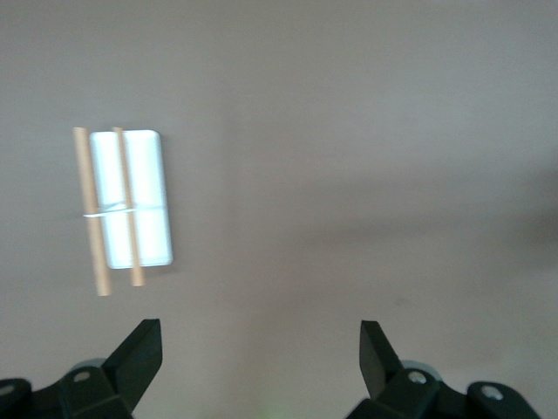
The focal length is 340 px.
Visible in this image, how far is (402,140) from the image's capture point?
0.646m

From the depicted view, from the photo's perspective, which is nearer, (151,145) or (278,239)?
(151,145)

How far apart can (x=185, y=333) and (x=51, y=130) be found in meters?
0.432

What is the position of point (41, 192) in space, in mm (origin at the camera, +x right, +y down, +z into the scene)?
(-415, -36, 578)

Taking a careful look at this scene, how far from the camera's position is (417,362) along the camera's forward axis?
72.1cm

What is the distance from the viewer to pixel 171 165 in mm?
598

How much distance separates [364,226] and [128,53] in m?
0.520

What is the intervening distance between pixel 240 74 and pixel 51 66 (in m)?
0.309

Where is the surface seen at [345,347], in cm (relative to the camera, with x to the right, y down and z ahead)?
(13.3, 28.0, 70.0)

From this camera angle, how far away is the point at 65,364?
0.631 metres

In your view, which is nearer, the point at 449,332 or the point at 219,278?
the point at 219,278

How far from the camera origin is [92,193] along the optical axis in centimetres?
47.5

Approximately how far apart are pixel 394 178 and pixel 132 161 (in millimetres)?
482

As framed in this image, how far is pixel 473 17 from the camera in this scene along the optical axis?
0.626 metres

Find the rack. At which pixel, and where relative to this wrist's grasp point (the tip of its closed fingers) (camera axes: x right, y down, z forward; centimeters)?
(150, 175), offset (-21.8, -12.9, 42.3)

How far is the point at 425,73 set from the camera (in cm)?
63.1

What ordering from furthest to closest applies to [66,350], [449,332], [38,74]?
1. [449,332]
2. [66,350]
3. [38,74]

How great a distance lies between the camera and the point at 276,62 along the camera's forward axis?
59.4 cm
